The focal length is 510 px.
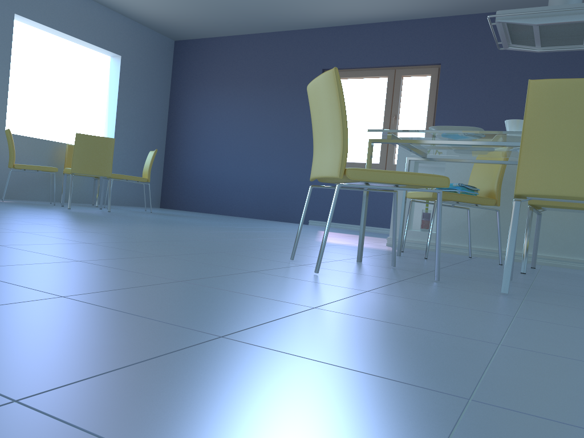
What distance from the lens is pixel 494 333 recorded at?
105 cm

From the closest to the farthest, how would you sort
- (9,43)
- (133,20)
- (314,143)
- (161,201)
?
(314,143) → (9,43) → (133,20) → (161,201)

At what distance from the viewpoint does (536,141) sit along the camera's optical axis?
5.38ft

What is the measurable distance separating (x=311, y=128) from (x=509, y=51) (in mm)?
2394

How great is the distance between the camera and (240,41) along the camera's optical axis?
6973 mm

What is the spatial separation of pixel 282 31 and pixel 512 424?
262 inches

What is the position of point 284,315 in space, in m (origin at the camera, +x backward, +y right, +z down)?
(-1.03, -0.01, 0.20)

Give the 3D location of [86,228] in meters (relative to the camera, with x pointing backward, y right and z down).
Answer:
(-2.66, -1.08, 0.05)

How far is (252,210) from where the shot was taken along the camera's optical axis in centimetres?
682

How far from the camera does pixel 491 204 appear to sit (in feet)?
9.32

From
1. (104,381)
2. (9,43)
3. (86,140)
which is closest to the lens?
(104,381)

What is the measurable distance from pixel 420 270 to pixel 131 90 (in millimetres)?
5790

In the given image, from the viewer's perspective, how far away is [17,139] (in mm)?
5538

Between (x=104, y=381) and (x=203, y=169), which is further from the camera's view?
(x=203, y=169)

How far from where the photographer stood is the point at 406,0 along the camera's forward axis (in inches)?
211

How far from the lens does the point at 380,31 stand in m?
6.03

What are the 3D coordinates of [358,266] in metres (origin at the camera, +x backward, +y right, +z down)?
(-2.08, 0.27, 0.20)

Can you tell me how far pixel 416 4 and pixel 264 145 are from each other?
2.53m

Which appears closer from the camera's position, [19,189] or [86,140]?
[86,140]

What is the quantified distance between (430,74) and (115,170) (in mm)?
4195

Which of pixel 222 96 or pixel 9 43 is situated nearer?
pixel 9 43

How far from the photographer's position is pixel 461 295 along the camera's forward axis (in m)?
1.55

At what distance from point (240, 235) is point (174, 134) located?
15.3ft
